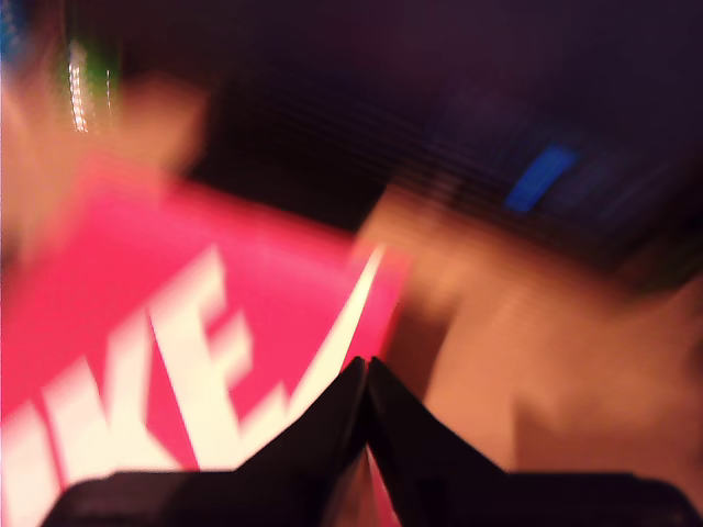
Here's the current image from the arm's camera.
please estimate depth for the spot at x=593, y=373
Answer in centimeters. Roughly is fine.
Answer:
~40 cm
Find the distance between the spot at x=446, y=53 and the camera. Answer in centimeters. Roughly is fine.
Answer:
~25 cm
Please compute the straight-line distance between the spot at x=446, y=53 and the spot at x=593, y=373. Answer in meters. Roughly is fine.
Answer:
~0.28 m
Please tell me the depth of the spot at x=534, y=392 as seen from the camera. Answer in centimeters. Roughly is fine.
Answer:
~39 cm
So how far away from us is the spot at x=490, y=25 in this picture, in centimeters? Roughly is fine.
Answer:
~23 cm
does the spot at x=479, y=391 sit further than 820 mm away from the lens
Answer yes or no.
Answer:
no
